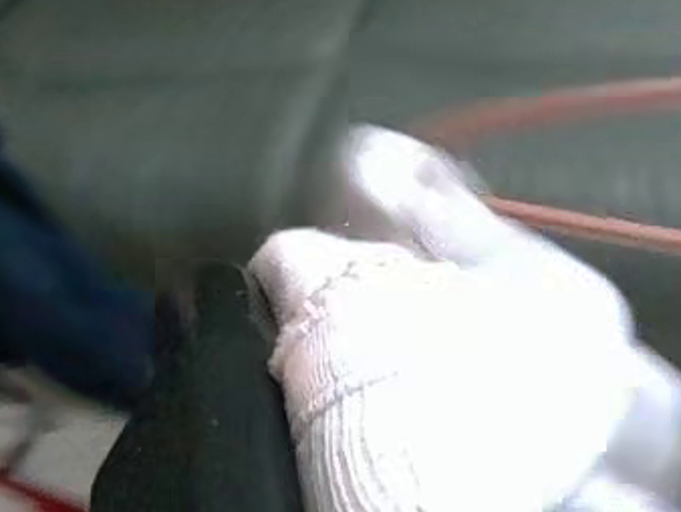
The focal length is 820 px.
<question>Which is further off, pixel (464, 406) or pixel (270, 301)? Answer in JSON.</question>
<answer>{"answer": "pixel (270, 301)"}</answer>
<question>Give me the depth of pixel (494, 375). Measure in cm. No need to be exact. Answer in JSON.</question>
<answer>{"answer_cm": 6}</answer>
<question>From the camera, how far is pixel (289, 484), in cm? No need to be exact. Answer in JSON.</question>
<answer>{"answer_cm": 6}</answer>
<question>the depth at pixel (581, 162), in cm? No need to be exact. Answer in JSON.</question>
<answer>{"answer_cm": 66}</answer>
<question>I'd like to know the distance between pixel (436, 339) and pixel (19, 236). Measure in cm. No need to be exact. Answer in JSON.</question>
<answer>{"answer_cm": 40}</answer>
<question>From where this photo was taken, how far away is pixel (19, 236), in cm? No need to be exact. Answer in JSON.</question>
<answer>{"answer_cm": 42}</answer>
